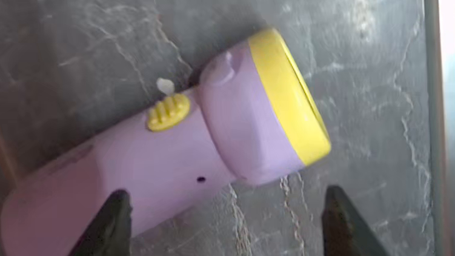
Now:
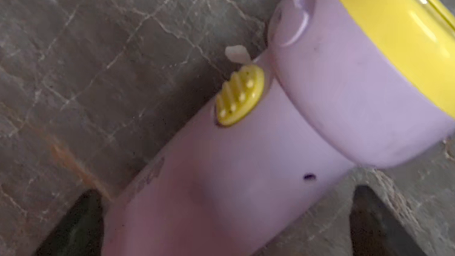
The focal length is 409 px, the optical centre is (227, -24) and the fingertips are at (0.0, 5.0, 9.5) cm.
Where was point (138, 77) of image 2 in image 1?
[82, 80]
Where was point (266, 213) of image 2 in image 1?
[163, 202]
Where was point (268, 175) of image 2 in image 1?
[174, 172]
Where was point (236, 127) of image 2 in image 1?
[161, 133]
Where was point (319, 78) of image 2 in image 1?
[230, 113]
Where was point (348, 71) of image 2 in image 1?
[250, 112]
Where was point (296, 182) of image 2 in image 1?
[191, 182]
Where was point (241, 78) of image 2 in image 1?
[173, 100]
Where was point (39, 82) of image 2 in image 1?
out of view
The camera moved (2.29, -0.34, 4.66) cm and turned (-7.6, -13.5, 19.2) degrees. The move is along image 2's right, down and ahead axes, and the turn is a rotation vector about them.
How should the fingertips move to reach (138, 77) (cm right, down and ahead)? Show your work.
In image 1: (82, 80)
Lens distortion: small
Corrected for the turn = (82, 80) rotated by (7.6, 13.5, -19.2) degrees = (215, 45)
Disparity in x = 215 - 138 = 77 px
Pixels from centre = 215 - 227 = -12 px
Depth = (focal length · move right - pixels from centre · move ahead) / disparity = (409 · 2.29 - (-12) · 4.66) / 77 = (936.61 - (-55.92)) / 77 = 992.53 / 77 = 12.9 cm
Right of the camera ≈ -2.8 cm
Down from the camera ≈ 3.0 cm
Offset = (right, down, depth) - fingertips = (-2.8, 3.0, 12.9) - (0.0, 5.0, 9.5) = (-2.8, -2.0, 3.4) cm
Between the fingers? no
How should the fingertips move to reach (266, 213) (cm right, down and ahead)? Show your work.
In image 1: (163, 202)
Lens distortion: small
Corrected for the turn = (163, 202) rotated by (7.6, 13.5, -19.2) degrees = (325, 131)
Disparity in y = 131 - 213 = -82 px
Pixels from centre = 131 - (-24) = 155 px
Depth = (focal length · move down - pixels from centre · move ahead) / disparity = (409 · (-0.34) - 155 · 4.66) / (-82) = (-139.06 - 722.3) / (-82) = -861.36 / (-82) = 10.5 cm
Right of the camera ≈ 1.0 cm
Down from the camera ≈ 5.7 cm
Offset = (right, down, depth) - fingertips = (1.0, 5.7, 10.5) - (0.0, 5.0, 9.5) = (1.0, 0.7, 1.0) cm
Between the fingers? maybe
